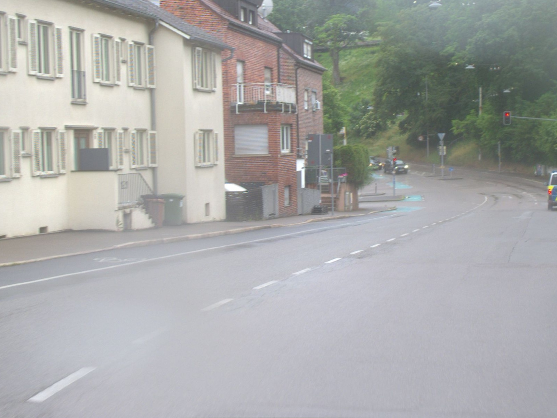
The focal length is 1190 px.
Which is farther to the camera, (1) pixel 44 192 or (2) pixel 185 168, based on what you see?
(2) pixel 185 168

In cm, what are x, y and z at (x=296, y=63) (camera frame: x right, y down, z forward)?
(98, -801, 6604)

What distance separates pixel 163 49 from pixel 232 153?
602 cm

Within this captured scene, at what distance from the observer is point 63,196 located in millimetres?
32519

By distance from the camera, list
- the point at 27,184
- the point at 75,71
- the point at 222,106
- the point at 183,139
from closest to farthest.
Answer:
the point at 27,184
the point at 75,71
the point at 183,139
the point at 222,106

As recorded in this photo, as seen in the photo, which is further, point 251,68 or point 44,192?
point 251,68

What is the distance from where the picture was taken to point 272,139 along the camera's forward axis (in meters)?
51.3

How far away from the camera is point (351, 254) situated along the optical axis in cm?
2381

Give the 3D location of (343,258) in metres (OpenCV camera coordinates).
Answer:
(1.24, 0.95, 22.87)

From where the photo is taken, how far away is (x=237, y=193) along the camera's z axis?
1780 inches

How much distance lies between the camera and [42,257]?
2249cm

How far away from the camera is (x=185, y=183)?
40628 millimetres

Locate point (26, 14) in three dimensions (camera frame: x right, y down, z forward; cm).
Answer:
(-641, -490, 3023)

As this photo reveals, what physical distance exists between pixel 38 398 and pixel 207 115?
33988 millimetres

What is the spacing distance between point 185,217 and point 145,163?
7.61 feet

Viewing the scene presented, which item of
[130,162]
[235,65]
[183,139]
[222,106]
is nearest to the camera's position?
[130,162]

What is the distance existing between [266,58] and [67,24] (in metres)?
23.6

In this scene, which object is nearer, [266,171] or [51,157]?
[51,157]

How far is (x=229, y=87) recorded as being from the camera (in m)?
44.4

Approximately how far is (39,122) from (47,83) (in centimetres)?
118

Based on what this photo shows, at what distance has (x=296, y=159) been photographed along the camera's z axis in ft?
172

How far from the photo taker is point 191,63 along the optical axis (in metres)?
40.3

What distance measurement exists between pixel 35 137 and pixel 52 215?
7.14 ft
